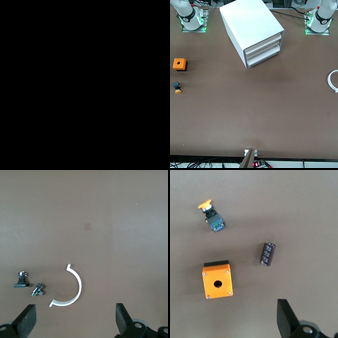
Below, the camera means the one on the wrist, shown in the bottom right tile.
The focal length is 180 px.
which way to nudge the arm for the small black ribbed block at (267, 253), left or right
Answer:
Right.
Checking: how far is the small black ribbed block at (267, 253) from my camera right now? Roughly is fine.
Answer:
51 cm.
